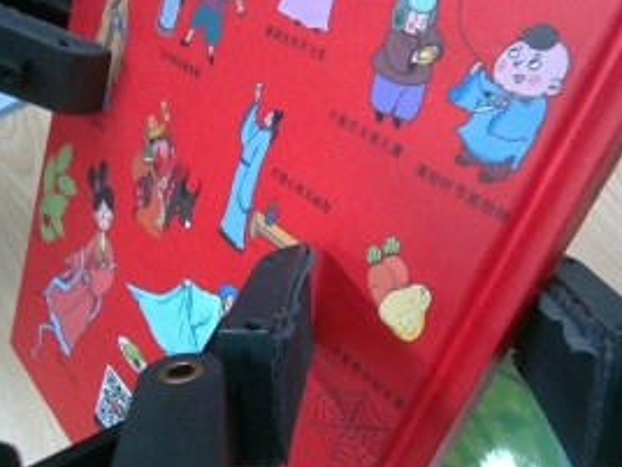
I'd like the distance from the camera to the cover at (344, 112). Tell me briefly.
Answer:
Roughly 9 cm.
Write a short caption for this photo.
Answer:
A red illustrated Chinese book seen between black gripper fingers.
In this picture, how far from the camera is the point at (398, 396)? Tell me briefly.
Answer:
Close to 8 cm.
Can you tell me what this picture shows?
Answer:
A red book decorated with cartoon figures and Chinese writing lies at an angle on a light wood-like surface, with black gripper parts around it.
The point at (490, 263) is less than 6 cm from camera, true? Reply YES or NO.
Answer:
NO
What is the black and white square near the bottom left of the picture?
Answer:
It is a QR code printed on the red cover.
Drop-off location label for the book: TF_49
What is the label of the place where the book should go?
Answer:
TF_49
